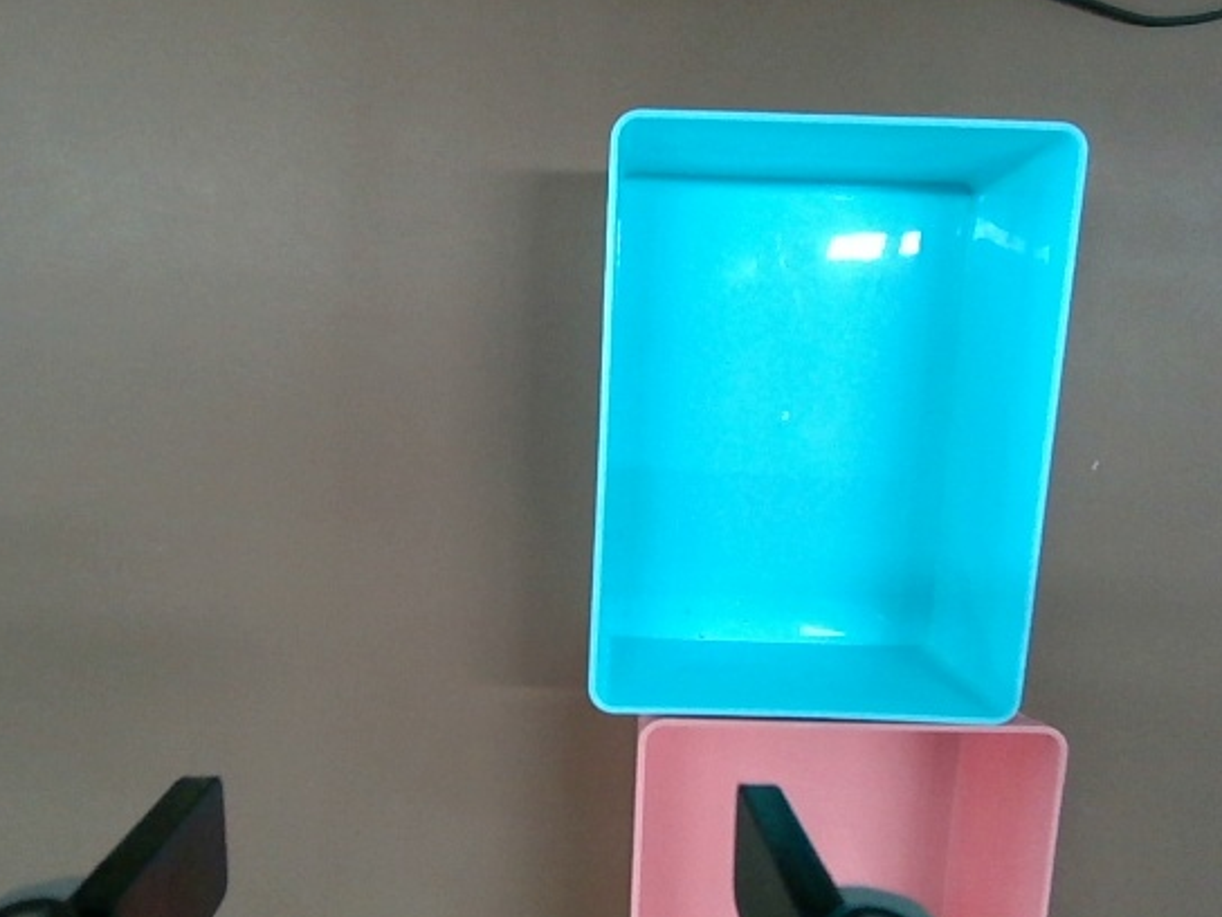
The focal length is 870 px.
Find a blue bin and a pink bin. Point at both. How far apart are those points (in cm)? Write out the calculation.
Blue bin: pixel (836, 291), depth: about 54.8 cm
Pink bin: pixel (935, 814), depth: about 59.6 cm
Difference across the image: about 36.0 cm
Depth difference = 59.6 - 54.8 = 4.8 cm
Total distance = sqrt(difference across the image^2 + depth difference^2) = sqrt(36.0^2 + 4.8^2) = 36.3 cm
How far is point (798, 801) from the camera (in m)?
0.597
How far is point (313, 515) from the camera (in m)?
0.576
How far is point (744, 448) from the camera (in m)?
0.564
